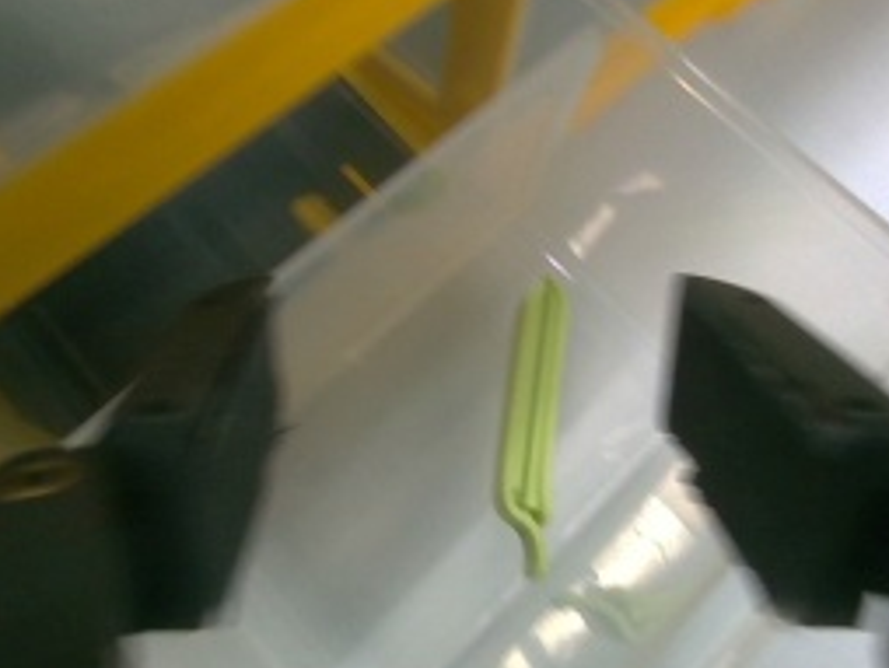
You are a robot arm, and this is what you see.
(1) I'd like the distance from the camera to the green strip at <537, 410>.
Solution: I'd estimate 0.17 m.
